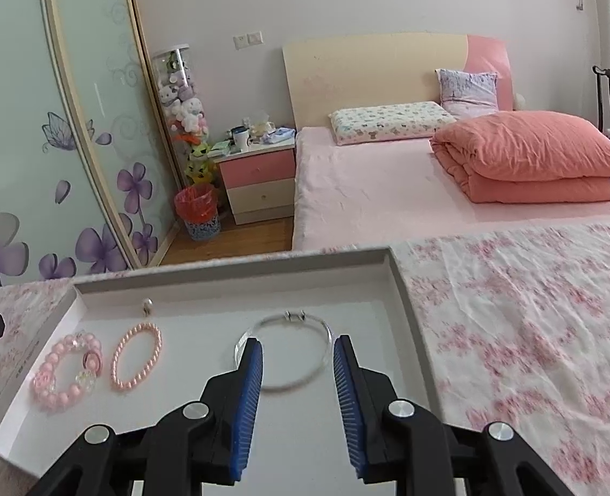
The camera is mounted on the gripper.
the surface at (434,338) camera range: 8.8 inches
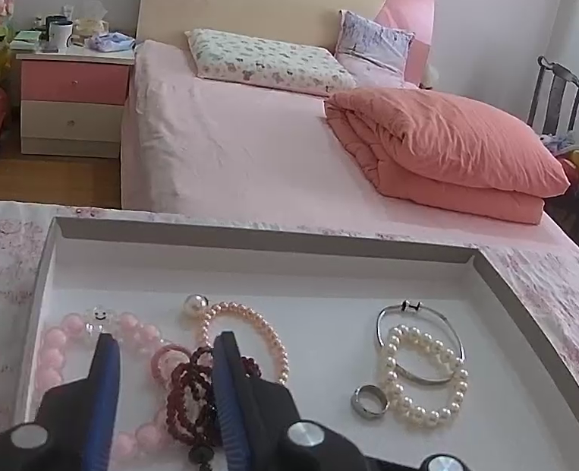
the surface at (147,48) camera range: 70.1 inches
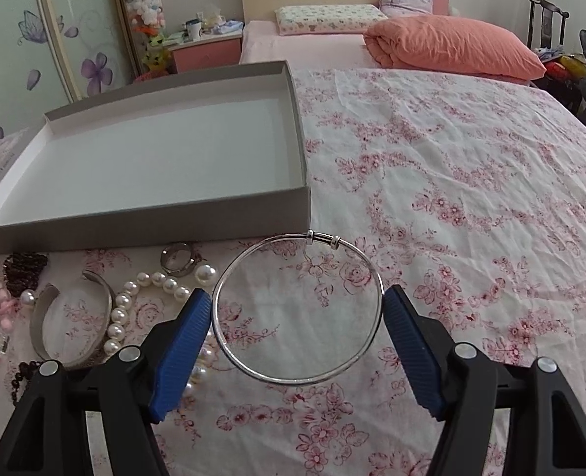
the surface at (95,234) camera range: 6.3 inches
